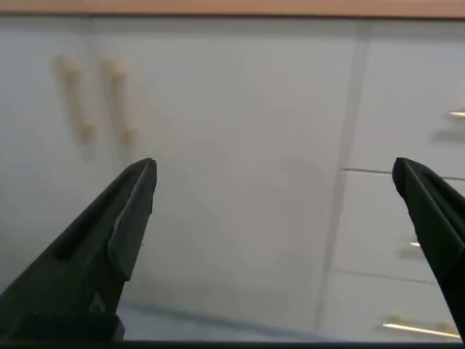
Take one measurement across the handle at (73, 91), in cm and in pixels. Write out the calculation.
True size ≈ 14.8 cm
Opposite edges: (64, 55), (87, 140)
Size in the image = √((87 - 64)² + (140 - 55)²) = 88 px
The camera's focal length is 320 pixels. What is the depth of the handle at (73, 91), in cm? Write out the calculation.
Depth = focal length · true size / size in the image = 320 · 14.8 / 88 = 53.8 cm
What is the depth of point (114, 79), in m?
0.51
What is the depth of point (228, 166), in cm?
55.8
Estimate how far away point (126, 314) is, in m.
0.85
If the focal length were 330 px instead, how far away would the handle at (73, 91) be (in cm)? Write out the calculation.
Depth = focal length · true size / size in the image = 330 · 14.8 / 88 = 55.5 cm
